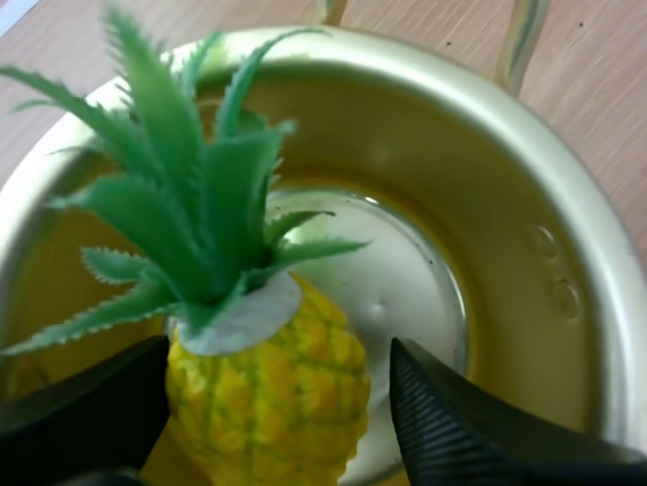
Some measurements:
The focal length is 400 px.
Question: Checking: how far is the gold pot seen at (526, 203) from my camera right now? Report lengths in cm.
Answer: Roughly 9.7 cm

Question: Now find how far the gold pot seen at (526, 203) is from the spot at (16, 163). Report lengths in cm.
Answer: Roughly 21.2 cm

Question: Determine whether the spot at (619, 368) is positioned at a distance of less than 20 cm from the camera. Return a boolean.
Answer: True

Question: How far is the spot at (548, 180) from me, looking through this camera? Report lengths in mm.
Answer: Roughly 88 mm

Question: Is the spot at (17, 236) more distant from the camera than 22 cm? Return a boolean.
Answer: False

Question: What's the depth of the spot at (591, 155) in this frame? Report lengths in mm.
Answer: Roughly 160 mm

